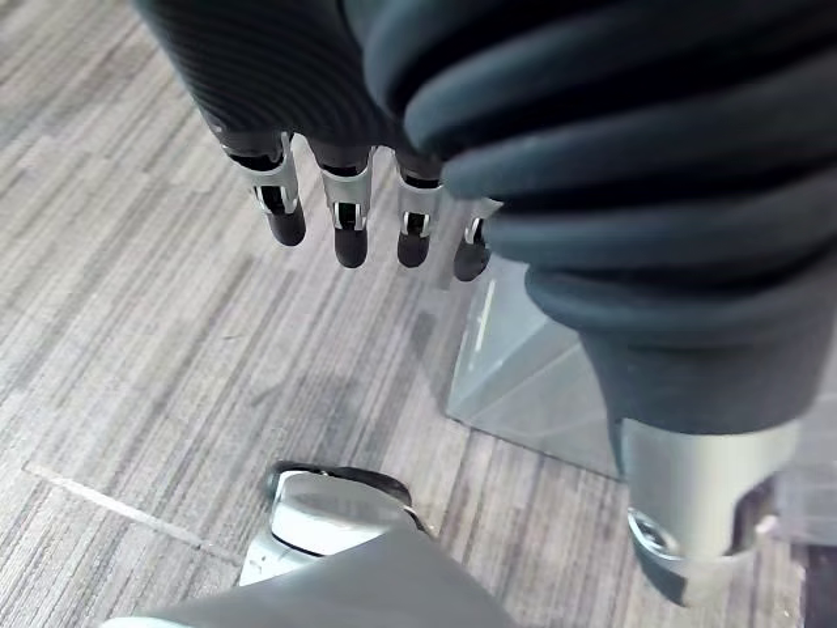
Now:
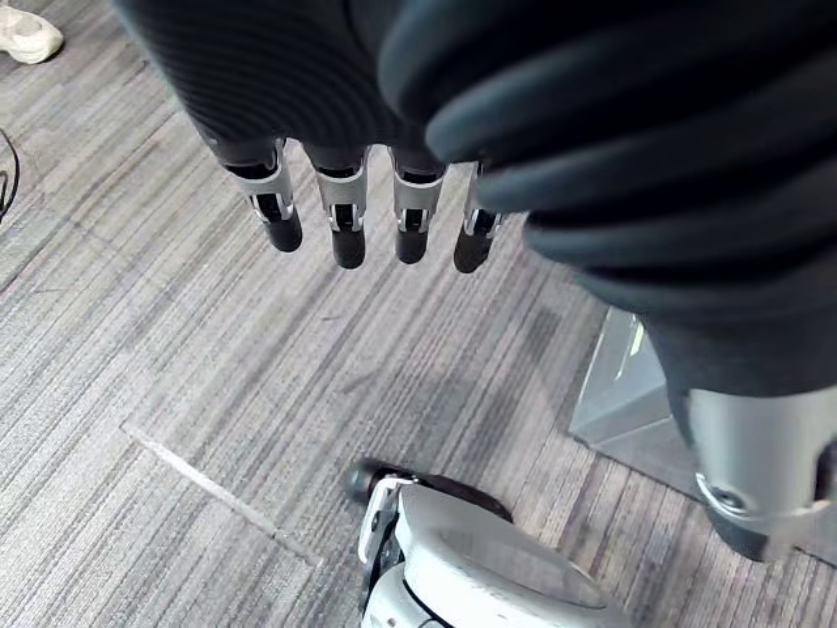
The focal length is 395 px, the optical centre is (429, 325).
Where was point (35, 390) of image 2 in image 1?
out of view
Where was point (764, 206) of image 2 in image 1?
on the gripper
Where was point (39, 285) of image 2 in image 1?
out of view
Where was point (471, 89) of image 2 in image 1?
on the gripper
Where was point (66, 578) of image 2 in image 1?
out of view
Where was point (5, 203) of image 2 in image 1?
out of view
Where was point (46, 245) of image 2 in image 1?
out of view
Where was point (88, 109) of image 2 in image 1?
out of view
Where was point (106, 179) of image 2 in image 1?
out of view
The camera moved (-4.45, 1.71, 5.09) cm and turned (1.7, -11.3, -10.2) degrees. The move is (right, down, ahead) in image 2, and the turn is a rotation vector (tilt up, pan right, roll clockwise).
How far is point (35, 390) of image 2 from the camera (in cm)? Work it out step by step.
In image 1: out of view, so can't triangulate
Depth ≈ 54.7 cm
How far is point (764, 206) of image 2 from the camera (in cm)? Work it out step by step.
In image 1: it moves with the camera, so can't triangulate
Depth ≈ 6.0 cm
